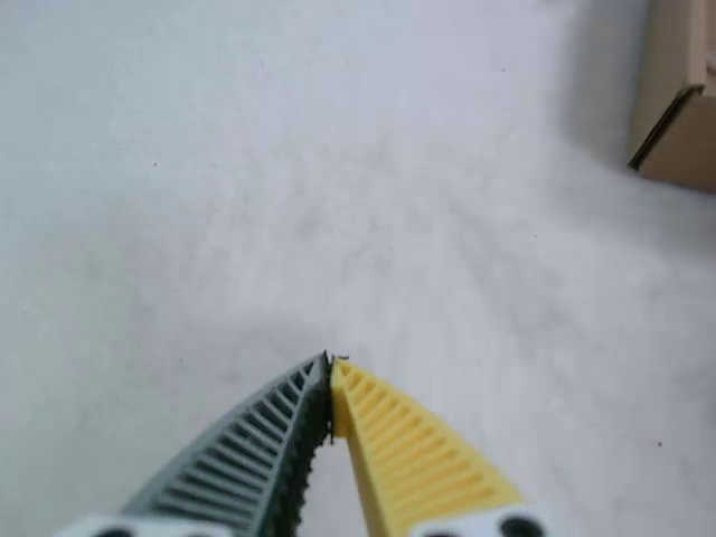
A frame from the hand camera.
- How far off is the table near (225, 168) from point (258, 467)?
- 142 mm.
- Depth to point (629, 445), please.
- 149 mm.
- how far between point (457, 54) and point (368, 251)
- 99 mm.
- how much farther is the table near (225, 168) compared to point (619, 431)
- 54 mm.
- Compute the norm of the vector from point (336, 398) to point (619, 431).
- 89 mm.
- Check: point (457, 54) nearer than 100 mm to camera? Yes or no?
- No.
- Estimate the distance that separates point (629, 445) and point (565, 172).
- 96 mm.
